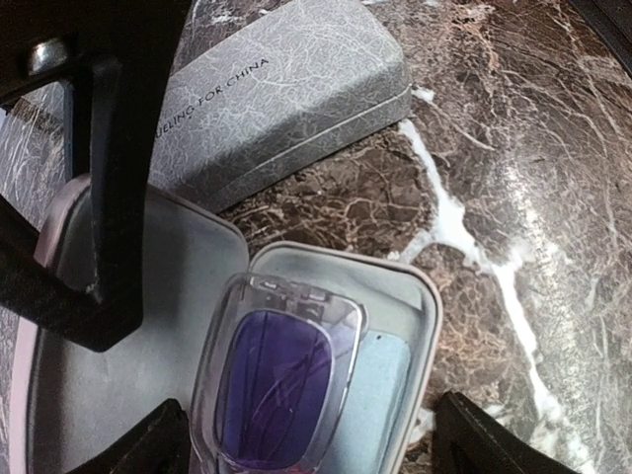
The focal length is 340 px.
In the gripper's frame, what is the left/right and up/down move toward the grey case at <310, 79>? Shift 0.1in left and 3.7in up.
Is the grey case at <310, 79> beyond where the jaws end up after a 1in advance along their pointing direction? Yes
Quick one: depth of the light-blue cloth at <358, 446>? It's roughly 3.8in from the lens.
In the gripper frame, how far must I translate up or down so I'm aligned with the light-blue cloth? Target offset 0.6in down.
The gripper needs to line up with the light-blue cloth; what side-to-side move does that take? 0.6in right.
